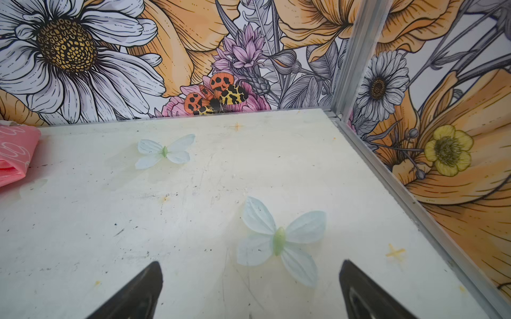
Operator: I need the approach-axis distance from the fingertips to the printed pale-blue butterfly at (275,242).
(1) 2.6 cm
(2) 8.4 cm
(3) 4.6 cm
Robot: 2
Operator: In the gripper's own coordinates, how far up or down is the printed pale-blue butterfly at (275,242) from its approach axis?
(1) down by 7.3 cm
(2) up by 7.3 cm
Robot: 1
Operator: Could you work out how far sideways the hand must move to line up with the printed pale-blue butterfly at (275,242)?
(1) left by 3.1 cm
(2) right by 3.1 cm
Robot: 2
